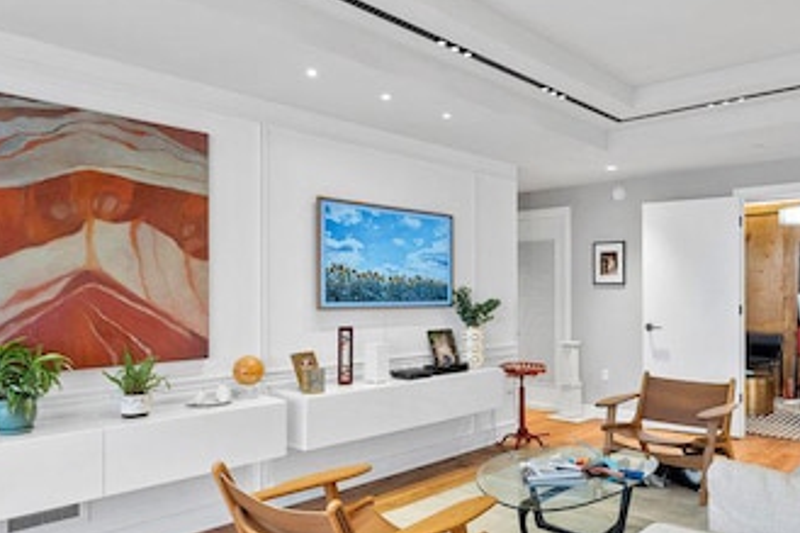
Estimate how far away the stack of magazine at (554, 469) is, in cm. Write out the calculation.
Edges: (521, 474), (585, 470)
Actual size ≈ 31.0 cm
Apparent size = √((585 - 521)² + (474 - 470)²) = 64 px
Focal length ≈ 660 px
Depth = focal length · actual size / apparent size = 660 · 31.0 / 64 = 319.7 cm
